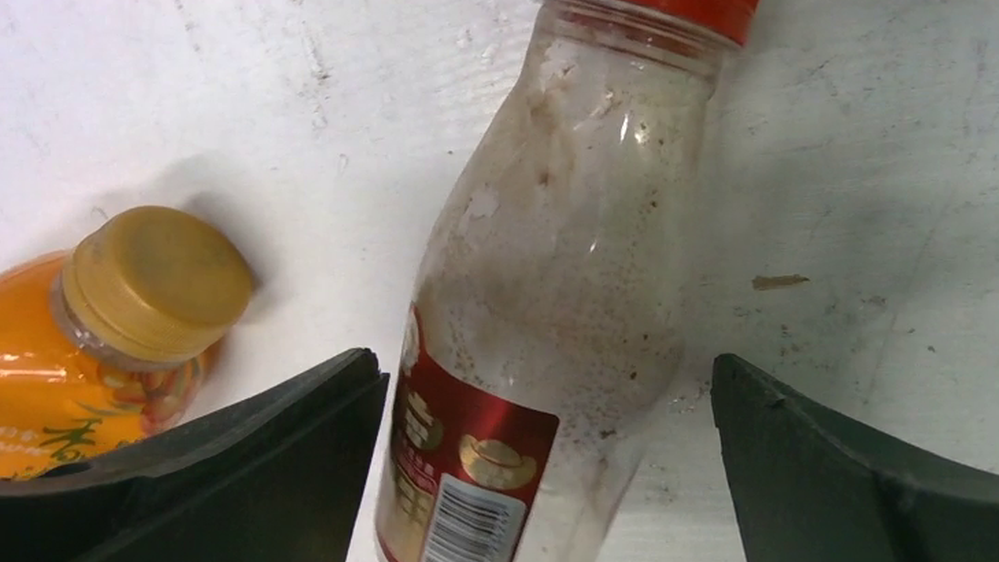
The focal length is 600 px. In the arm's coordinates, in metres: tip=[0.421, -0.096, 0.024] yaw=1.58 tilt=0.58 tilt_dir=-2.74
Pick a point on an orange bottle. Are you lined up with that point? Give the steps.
Orange bottle: at (113, 313)
Going straight down, the gripper lands at: (543, 364)
Gap right in the image ≈ -0.102 m
Gap up in the image ≈ 0.014 m
Image right, in the arm's axes = (cos(yaw), sin(yaw)) = (cos(1.58), sin(1.58)) = (-0.009, 1.000)
Image up, in the arm's axes = (-sin(yaw), cos(yaw)) = (-1.000, -0.009)
Move = gap right * image right + gap up * image up = -0.102 * (-0.009, 1.000) + 0.014 * (-1.000, -0.009) = (-0.013, -0.102) m
Target = tip + move = (0.421, -0.096) + (-0.013, -0.102) = (0.408, -0.198) m
Distance to move = sqrt((-0.013)^2 + (-0.102)^2) = 0.103 m
Lined up (within 0.02 m)? 0.103 >= 0.02, so no
